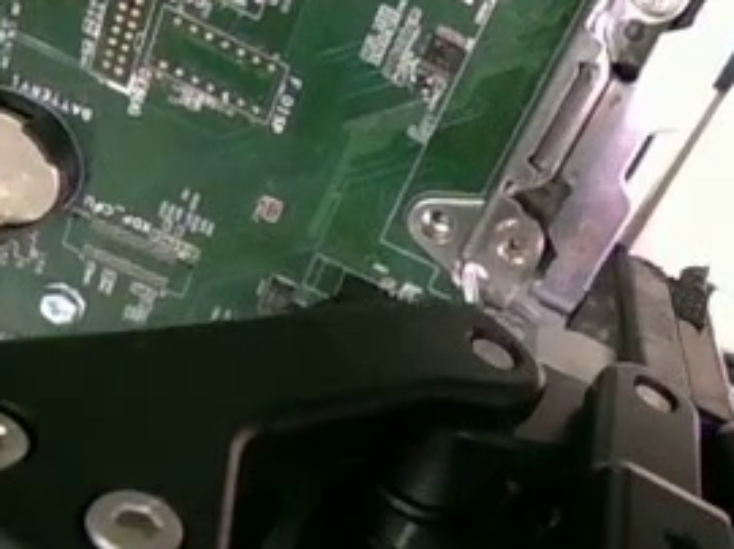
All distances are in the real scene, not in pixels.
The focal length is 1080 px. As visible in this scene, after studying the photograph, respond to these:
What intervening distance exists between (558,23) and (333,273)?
0.057 meters

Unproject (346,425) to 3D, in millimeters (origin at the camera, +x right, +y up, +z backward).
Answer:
(-2, -13, -95)

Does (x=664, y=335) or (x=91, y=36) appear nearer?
(x=664, y=335)

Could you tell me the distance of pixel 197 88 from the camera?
17.8 cm

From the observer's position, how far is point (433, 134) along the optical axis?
0.568ft

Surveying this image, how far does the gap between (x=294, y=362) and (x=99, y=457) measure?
0.023m

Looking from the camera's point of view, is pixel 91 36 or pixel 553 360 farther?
pixel 91 36

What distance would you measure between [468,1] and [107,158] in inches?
2.58

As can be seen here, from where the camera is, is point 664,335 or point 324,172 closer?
point 664,335

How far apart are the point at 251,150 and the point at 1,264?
5.3 cm

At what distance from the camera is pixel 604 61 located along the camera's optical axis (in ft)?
0.512

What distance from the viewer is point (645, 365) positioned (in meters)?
0.123

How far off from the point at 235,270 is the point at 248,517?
104mm

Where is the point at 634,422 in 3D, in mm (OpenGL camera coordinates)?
(27, -15, -106)

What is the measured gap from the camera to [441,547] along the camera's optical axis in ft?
0.350

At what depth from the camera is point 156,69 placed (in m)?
0.178

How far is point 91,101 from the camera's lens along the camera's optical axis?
0.600ft

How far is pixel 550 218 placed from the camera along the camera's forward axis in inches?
6.63

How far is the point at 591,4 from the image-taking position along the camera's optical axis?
0.154 m

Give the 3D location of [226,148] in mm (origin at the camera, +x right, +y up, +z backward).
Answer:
(-21, 20, -182)
